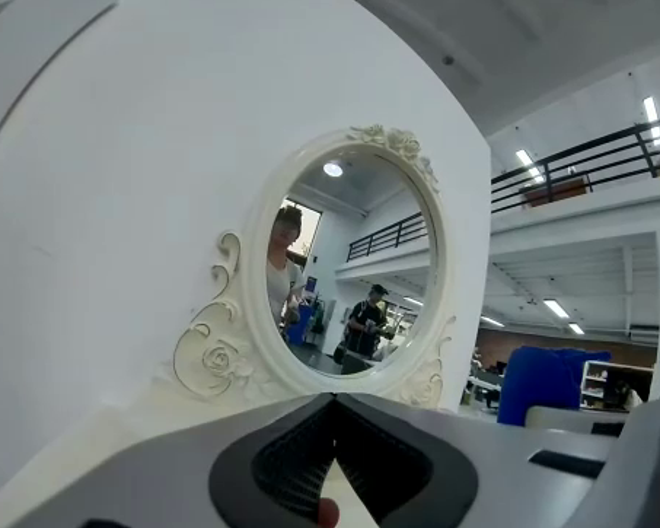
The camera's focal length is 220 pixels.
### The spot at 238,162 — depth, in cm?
40.4

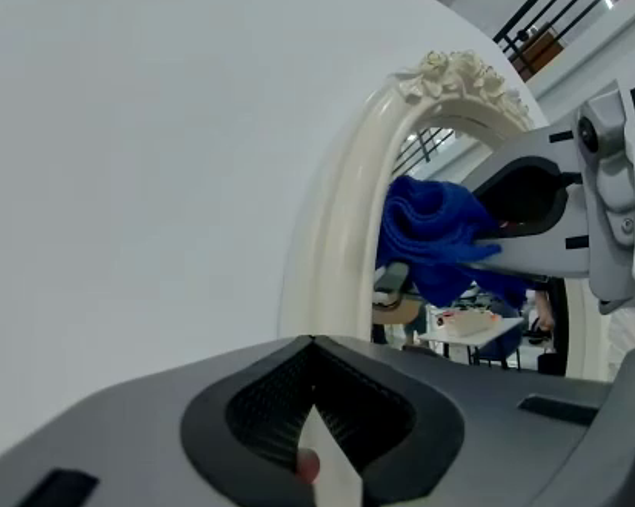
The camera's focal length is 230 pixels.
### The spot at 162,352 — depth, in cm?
11.2

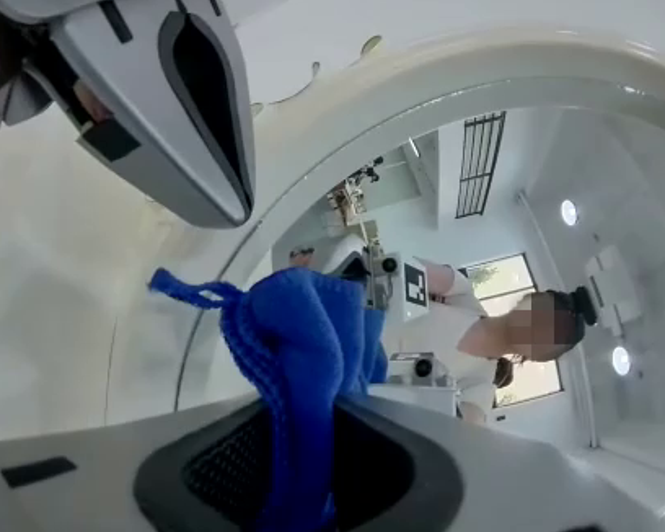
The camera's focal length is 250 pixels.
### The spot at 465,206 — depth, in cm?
571.3

